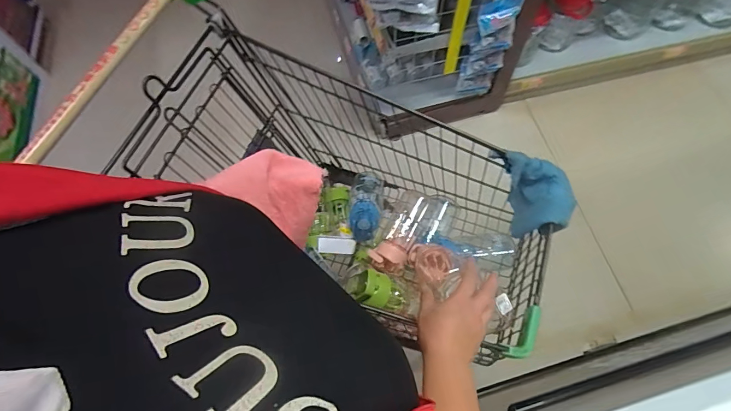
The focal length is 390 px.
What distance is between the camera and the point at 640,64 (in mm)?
1805

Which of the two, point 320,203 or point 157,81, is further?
point 320,203

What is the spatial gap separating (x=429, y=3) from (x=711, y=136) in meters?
1.611

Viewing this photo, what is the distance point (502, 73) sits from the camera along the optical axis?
1522 mm

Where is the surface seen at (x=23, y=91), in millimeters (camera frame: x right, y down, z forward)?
(-1564, -521, 1766)

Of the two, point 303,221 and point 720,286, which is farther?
point 720,286

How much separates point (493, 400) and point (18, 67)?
7.753ft

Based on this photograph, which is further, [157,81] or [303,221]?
[157,81]

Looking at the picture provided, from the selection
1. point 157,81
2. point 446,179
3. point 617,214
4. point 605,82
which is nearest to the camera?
point 157,81

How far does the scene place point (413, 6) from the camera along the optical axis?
1.019 metres

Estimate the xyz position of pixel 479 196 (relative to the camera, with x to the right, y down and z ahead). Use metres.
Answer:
(0.265, -0.022, 0.891)

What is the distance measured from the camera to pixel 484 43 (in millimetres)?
1282

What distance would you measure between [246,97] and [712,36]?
2.249m

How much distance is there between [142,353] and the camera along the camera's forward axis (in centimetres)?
19.0

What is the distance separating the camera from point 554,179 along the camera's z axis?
0.687m

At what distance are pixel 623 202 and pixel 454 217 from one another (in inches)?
42.52

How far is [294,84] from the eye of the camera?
82.3 cm

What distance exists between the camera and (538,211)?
0.677 meters

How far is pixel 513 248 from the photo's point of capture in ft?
2.797

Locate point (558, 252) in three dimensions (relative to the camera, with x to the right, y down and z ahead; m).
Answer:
(0.609, 0.149, 1.215)

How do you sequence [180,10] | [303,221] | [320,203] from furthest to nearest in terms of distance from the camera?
[320,203]
[180,10]
[303,221]

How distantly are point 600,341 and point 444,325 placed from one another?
114.4 centimetres

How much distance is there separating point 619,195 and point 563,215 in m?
1.211
